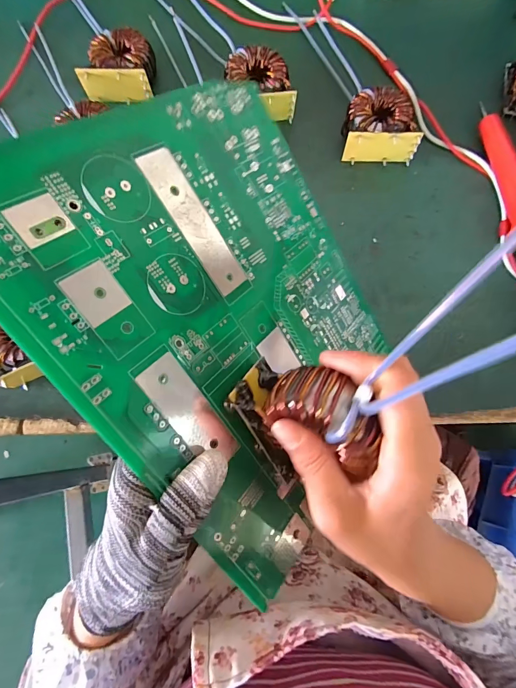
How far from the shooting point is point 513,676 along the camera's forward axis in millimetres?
249

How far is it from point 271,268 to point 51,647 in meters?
0.280

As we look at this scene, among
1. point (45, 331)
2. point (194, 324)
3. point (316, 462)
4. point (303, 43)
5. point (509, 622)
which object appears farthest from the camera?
point (303, 43)

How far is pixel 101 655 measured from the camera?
210mm

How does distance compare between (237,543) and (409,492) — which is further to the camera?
(237,543)

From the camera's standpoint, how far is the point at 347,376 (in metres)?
0.182

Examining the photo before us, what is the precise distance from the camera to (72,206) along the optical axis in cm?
17.0

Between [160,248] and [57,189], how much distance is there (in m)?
0.054

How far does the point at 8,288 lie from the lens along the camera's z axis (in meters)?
0.152

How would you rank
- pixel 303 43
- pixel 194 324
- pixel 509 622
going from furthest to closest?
pixel 303 43 → pixel 509 622 → pixel 194 324

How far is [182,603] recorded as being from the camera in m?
0.364

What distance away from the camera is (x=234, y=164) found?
23.3cm

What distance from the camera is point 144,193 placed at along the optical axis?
7.60 inches

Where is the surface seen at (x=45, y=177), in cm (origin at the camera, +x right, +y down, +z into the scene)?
(-10.0, -7.8, 16.3)

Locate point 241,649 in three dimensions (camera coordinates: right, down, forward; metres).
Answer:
(-0.010, 0.186, 0.212)

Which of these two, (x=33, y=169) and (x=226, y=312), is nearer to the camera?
(x=33, y=169)

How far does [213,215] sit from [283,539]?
0.704 ft

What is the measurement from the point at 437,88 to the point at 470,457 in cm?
47.0

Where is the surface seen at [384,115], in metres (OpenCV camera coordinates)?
(0.134, -0.242, 0.370)

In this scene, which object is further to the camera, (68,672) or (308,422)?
(68,672)

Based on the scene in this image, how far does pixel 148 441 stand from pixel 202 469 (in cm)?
3.2

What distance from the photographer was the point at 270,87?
379 millimetres

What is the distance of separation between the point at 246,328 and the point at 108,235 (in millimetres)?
95
